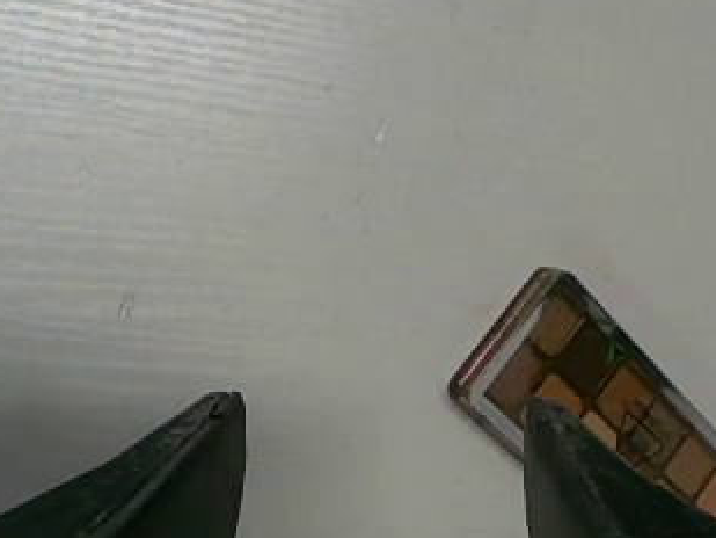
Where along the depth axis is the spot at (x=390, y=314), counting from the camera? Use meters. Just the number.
0.265

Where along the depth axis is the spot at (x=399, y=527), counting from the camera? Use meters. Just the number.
0.275

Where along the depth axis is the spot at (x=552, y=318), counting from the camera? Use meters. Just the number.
0.280

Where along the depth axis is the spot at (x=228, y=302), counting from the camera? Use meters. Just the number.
0.246

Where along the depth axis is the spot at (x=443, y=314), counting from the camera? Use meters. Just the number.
0.272

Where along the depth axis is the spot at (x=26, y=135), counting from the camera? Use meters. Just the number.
0.223

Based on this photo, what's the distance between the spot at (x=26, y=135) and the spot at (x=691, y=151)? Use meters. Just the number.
0.206

